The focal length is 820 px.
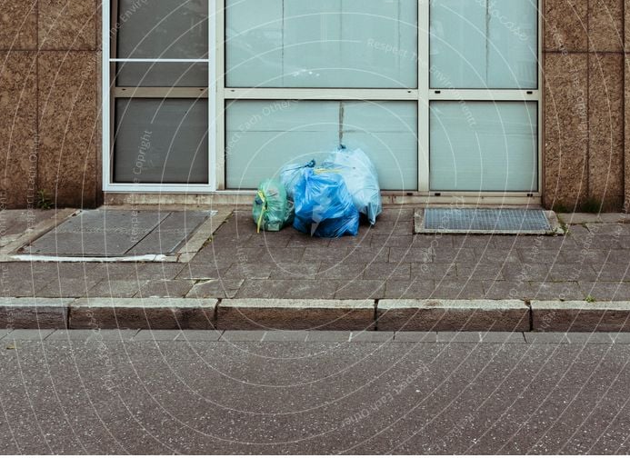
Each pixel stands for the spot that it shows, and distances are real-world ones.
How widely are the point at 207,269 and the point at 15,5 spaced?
4.30 metres

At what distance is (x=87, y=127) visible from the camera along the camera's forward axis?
30.0ft

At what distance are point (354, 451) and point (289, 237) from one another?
14.2 feet

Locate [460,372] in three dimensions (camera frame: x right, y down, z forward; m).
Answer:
(0.84, 0.82, 4.73)

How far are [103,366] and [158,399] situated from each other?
0.76 m

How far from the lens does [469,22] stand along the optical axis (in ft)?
30.0

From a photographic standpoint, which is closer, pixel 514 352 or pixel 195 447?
pixel 195 447

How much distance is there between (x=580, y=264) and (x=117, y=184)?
525 centimetres

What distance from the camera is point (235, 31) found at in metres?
9.35

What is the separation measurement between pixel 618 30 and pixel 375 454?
6716 mm

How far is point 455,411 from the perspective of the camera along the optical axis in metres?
4.06

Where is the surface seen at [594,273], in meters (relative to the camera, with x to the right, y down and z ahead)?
(2.23, 0.36, 6.56)

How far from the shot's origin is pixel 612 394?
168 inches

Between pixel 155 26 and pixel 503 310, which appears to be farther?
pixel 155 26

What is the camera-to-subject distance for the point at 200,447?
363 cm

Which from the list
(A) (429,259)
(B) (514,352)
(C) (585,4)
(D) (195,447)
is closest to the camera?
(D) (195,447)

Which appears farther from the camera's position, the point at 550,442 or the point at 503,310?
the point at 503,310

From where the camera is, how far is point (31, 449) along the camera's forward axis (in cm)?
359

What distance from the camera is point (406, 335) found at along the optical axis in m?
5.64

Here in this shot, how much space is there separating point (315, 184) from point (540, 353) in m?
3.12

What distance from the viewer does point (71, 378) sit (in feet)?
15.3

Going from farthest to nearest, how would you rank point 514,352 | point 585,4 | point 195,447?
point 585,4 → point 514,352 → point 195,447

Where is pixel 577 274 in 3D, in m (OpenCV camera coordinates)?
(2.09, 0.37, 6.55)
